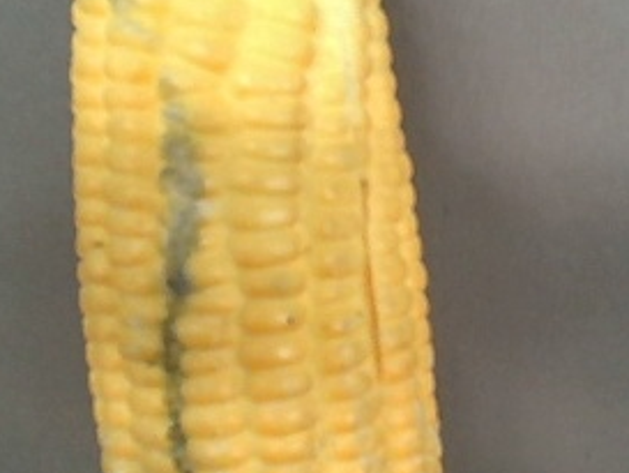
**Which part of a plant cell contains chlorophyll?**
Chlorophyll is contained in the chloroplasts.

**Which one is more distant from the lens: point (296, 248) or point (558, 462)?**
Farther: point (558, 462)

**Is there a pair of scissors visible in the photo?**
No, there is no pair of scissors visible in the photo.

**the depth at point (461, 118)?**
Close to 14.7 cm.

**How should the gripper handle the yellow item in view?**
It should be held with gentle, even pressure so that its surface is not crushed.

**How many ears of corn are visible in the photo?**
There is one ear of corn visible in the photo.

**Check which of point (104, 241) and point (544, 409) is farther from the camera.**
Point (544, 409).

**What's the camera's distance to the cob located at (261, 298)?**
About 11.3 cm.

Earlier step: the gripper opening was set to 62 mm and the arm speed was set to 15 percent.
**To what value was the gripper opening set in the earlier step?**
The gripper opening was set to 62 mm.

